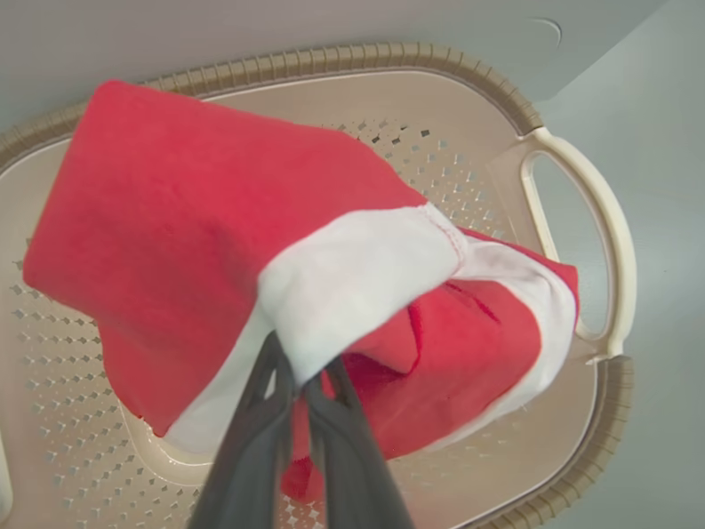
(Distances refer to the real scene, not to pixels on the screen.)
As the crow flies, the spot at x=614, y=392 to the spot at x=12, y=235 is 27 centimeters.
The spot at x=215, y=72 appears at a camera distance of 18 centimeters.
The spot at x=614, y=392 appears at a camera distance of 19 centimeters.
